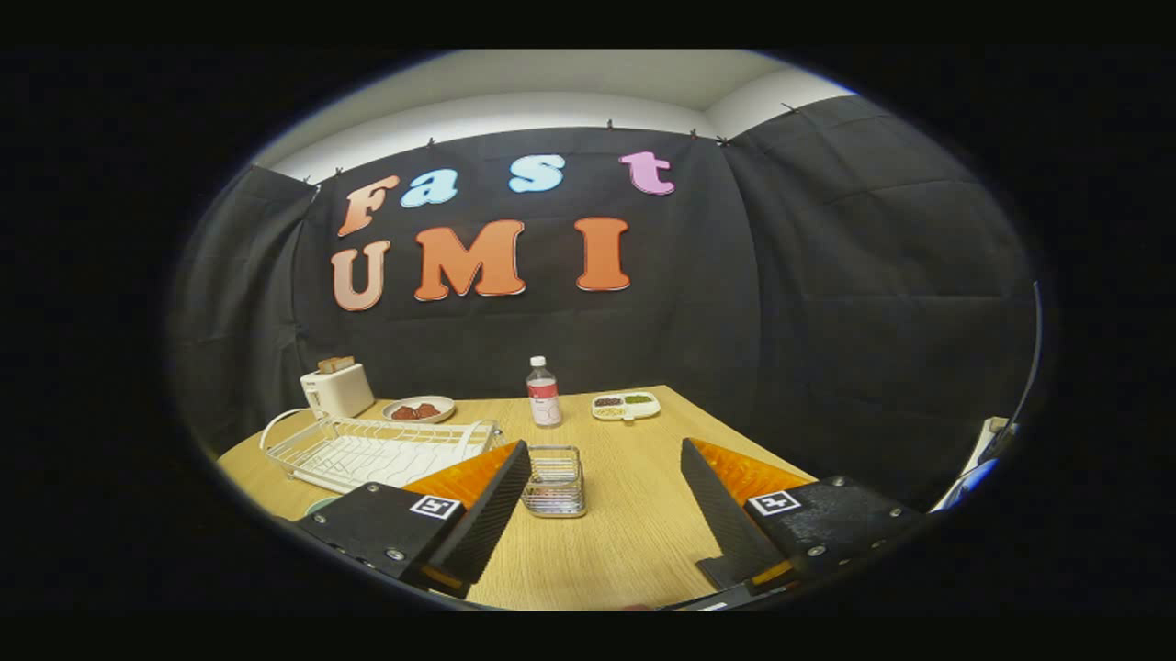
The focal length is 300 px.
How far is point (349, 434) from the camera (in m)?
0.464
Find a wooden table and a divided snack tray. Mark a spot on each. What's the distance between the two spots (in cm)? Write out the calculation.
Wooden table: at (635, 542), depth: about 26.1 cm
Divided snack tray: at (626, 405), depth: about 67.6 cm
Gap across the image: about 9.2 cm
Depth gap = 67.6 - 26.1 = 41.5 cm
Straight-line distance = sqrt(gap across the image^2 + depth gap^2) = sqrt(9.2^2 + 41.5^2) = 42.5 cm
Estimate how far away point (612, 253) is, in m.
0.850
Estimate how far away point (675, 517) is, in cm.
29.9
